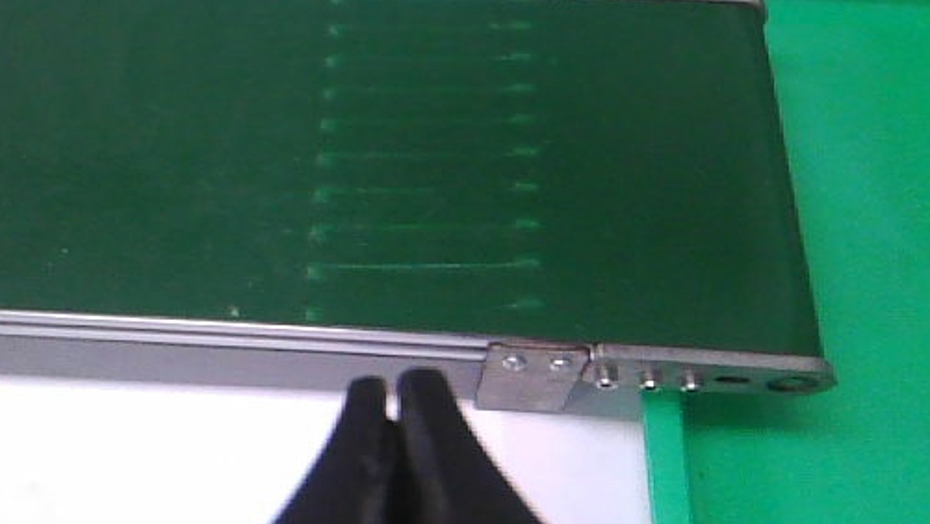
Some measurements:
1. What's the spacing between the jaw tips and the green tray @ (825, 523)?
About 28.7 cm
